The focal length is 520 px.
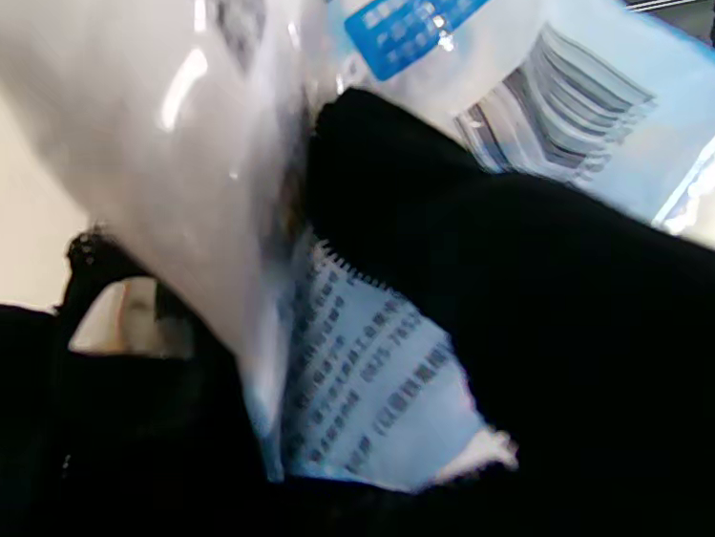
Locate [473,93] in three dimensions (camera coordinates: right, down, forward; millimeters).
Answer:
(20, -31, 95)

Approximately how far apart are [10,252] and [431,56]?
1.915ft

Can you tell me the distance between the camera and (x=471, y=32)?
9.1 cm

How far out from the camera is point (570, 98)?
0.330ft

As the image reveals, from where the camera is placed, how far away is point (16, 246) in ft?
1.71

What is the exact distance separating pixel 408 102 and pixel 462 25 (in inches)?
0.64

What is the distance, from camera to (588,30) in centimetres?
10.0

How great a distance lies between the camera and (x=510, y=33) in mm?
95

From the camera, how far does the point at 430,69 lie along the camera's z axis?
9.0cm

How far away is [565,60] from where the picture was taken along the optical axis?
0.10 m

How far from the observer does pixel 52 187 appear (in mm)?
534

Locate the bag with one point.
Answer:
[256,118]

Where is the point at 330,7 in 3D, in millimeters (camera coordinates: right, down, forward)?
(-4, -40, 79)
